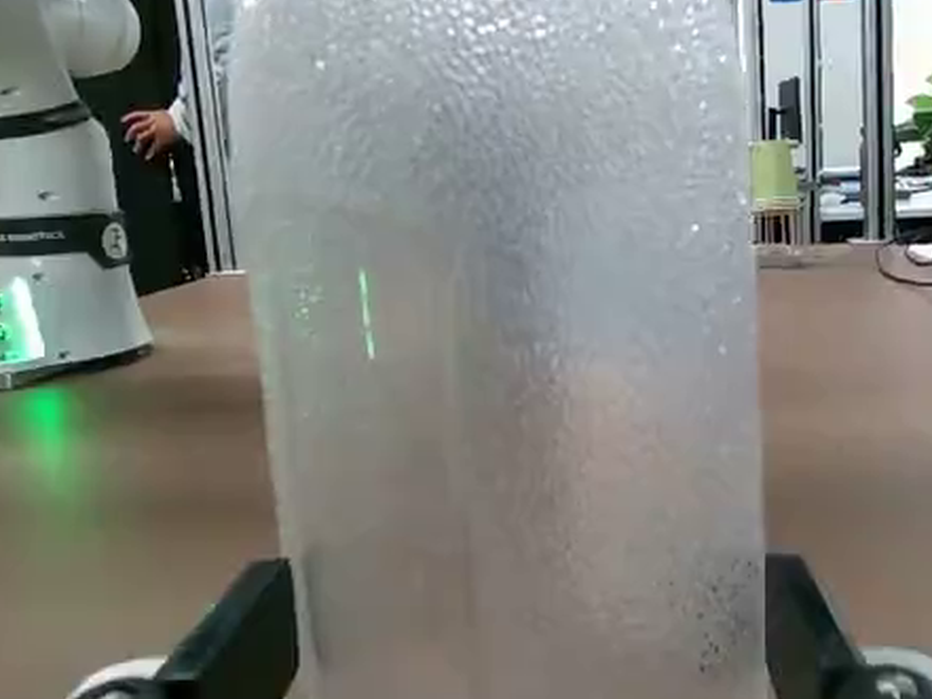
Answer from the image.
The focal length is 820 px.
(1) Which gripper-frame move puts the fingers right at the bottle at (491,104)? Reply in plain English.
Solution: Roughly 0.4 cm to the left, 8.3 cm up and 3.4 cm back.
